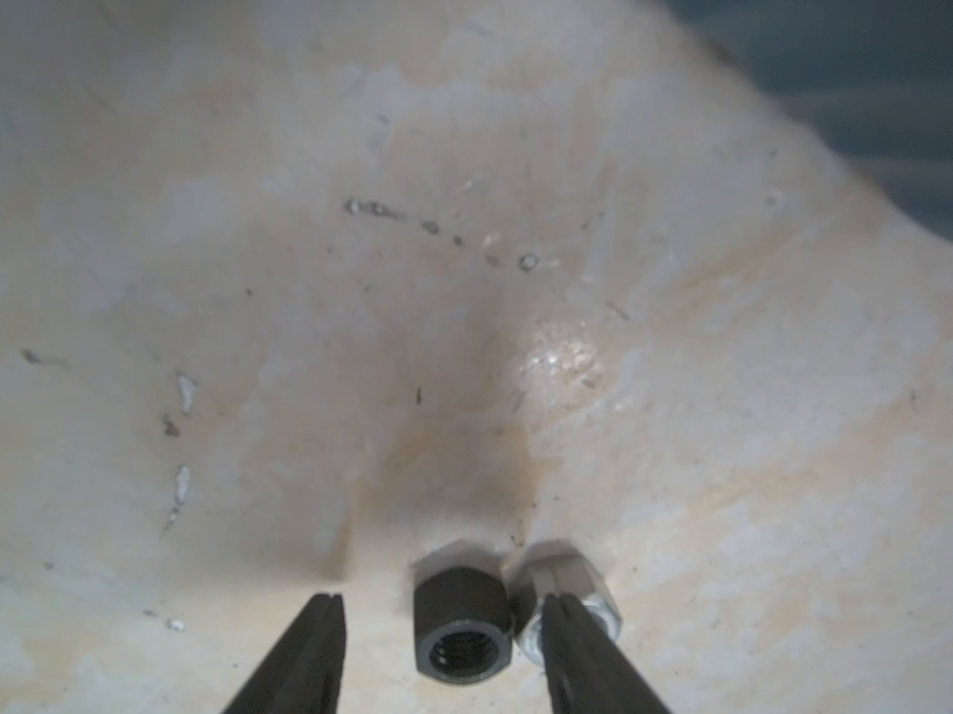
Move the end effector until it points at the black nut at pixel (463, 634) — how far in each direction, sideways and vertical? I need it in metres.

The offset is 0.01 m right and 0.01 m down.

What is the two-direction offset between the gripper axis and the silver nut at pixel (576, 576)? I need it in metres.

Just 0.03 m right and 0.00 m up.

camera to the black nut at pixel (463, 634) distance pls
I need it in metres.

The depth is 0.10 m.

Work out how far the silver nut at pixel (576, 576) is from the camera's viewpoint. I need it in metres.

0.10 m.

